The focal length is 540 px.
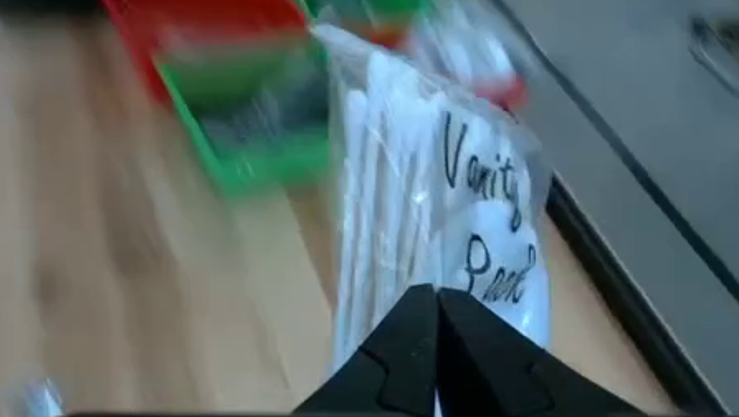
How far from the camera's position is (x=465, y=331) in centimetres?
8.1

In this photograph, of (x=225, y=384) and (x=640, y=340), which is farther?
(x=640, y=340)

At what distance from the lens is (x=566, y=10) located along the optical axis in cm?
275.4

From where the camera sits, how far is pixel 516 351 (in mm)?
73

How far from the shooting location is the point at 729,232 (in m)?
1.952

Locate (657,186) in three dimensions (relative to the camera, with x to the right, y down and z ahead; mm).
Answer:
(1105, -85, 2020)

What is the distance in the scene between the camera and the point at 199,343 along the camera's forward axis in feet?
1.109

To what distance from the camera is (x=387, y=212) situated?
0.131 meters

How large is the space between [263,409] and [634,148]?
7.139 ft

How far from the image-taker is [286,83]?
457mm

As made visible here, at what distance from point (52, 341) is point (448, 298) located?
305 mm

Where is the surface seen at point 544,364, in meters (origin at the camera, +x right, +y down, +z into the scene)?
(0.023, 0.021, 0.069)

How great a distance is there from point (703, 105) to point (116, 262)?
2.839 meters

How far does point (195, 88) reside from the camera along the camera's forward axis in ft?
1.423

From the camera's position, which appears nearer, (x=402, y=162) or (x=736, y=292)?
(x=402, y=162)

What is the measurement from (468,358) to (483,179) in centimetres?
6.5

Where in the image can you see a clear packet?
(432, 196)

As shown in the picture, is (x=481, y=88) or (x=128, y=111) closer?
(x=128, y=111)
